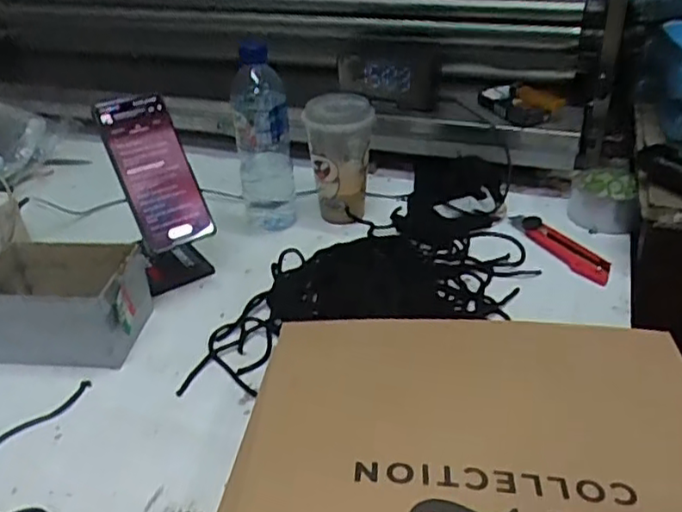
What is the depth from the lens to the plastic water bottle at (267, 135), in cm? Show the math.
Edges: (253, 38), (271, 231)
Real size parallel to the image plane ≈ 23.0 cm
Size in pixels = √((271 − 253)² + (231 − 38)²) = 194 px
Focal length ≈ 650 px
Depth = focal length × real size / size in pixels = 650 × 23.0 / 194 = 77.1 cm
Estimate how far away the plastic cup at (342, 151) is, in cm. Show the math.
Edges: (333, 93), (359, 218)
Real size parallel to the image plane ≈ 15.6 cm
Size in pixels = √((359 − 333)² + (218 − 93)²) = 128 px
Depth = focal length × real size / size in pixels = 650 × 15.6 / 128 = 79.2 cm
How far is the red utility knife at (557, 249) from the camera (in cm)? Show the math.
Edges: (509, 217), (608, 279)
Real size parallel to the image plane ≈ 13.3 cm
Size in pixels = √((608 − 509)² + (279 − 217)²) = 117 px
Depth = focal length × real size / size in pixels = 650 × 13.3 / 117 = 73.9 cm
